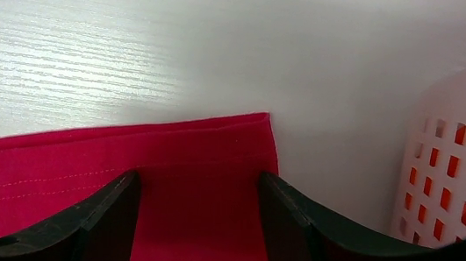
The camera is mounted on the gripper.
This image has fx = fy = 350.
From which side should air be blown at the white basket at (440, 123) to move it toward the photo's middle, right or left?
right
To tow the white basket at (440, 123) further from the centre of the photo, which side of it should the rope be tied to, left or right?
right
